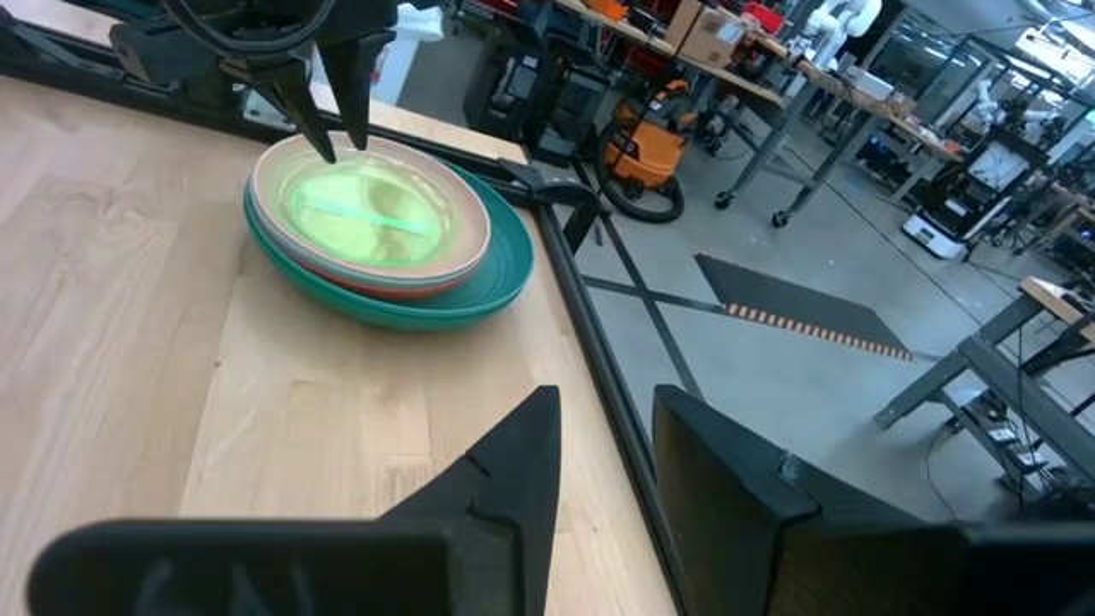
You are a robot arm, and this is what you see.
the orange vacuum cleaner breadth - 0.47 meters
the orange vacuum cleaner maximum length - 0.67 meters
